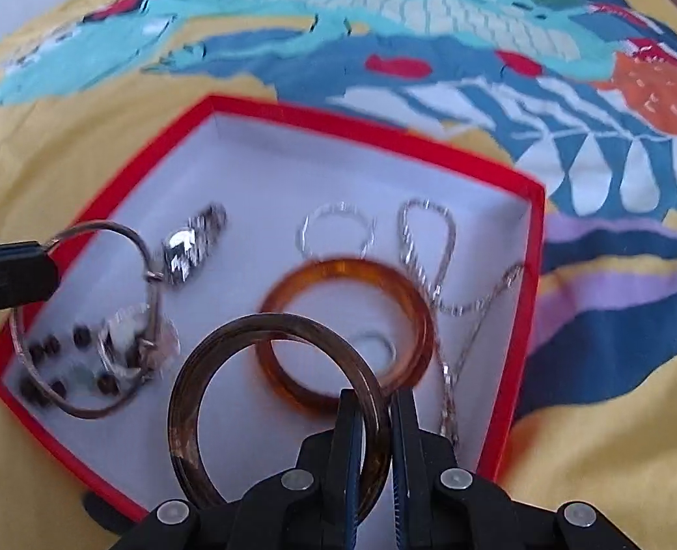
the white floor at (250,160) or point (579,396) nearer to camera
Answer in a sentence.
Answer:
That would be point (579,396).
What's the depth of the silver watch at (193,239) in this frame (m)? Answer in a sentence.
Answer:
I'd say 0.196 m.
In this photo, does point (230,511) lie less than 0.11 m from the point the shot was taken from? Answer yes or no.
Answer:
Yes
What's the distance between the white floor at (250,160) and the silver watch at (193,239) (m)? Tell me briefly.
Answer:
Approximately 0.071 m.
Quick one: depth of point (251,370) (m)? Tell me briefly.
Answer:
Looks like 0.164 m.
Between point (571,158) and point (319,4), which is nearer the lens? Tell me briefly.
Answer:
Point (571,158), it seems.
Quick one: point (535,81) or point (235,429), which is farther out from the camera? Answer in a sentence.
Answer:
It would be point (535,81).
